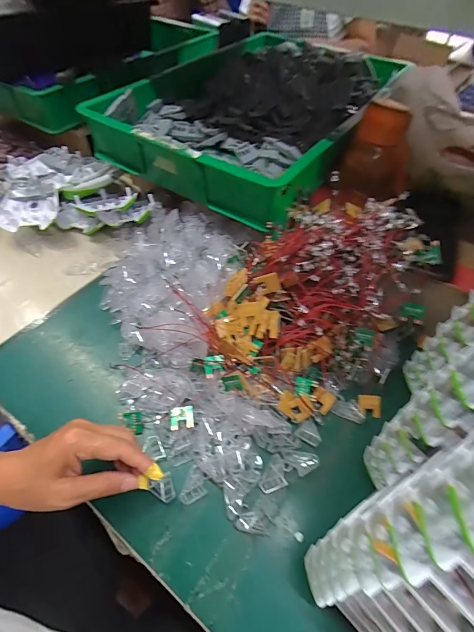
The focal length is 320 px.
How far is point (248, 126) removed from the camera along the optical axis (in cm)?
55.2

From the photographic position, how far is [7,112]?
76.5 centimetres

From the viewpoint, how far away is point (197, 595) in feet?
0.95

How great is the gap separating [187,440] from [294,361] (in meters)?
0.15

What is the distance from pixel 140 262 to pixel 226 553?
39.2cm

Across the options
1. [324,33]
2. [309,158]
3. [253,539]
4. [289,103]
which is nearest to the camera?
[253,539]

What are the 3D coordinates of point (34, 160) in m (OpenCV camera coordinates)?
(-0.381, -0.293, 0.606)

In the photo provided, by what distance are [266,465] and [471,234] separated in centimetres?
44.1

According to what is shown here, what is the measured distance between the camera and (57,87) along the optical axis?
584 mm

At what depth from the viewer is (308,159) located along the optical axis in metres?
0.41

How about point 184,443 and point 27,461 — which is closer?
point 27,461

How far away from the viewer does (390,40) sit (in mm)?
2141

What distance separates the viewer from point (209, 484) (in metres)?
0.34

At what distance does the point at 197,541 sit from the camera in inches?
12.33

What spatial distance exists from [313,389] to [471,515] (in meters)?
0.24

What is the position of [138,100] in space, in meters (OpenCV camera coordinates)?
(-0.167, -0.369, 0.550)

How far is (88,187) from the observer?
55.8 centimetres

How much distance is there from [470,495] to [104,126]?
1.919 feet

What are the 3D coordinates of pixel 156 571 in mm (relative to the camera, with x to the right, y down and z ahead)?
(-74, 236, 298)

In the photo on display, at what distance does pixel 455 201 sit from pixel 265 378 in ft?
1.23

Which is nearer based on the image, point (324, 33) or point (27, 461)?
point (27, 461)

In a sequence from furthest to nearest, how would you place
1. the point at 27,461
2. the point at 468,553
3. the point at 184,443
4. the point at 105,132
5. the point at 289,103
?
the point at 289,103 → the point at 105,132 → the point at 184,443 → the point at 27,461 → the point at 468,553

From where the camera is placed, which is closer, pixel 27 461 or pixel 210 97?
pixel 27 461
